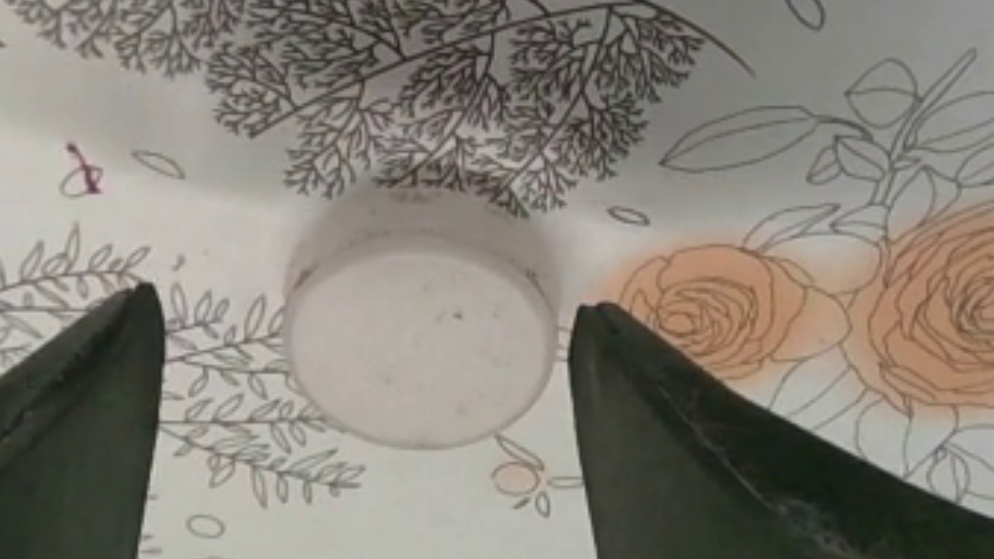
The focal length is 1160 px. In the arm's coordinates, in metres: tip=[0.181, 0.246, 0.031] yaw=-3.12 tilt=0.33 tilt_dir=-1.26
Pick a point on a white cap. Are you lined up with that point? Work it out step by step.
White cap: at (422, 322)
Going straight down, the gripper lands at: (376, 262)
Gap right in the picture ≈ 0.007 m
Gap up in the picture ≈ -0.009 m
Picture right, in the arm's axes = (cos(yaw), sin(yaw)) = (cos(-3.12), sin(-3.12)) = (-1.000, -0.022)
Picture up, in the arm's axes = (-sin(yaw), cos(yaw)) = (0.022, -1.000)
Move = gap right × picture right + gap up × picture up = 0.007 × (-1.000, -0.022) + (-0.009) × (0.022, -1.000) = (-0.007, 0.009) m
Goal = tip + move = (0.181, 0.246) + (-0.007, 0.009) = (0.174, 0.255) m
Distance to move = √((-0.007)² + 0.009²) = 0.011 m
Lined up (within 0.02 m)? 0.011 < 0.02, so yes
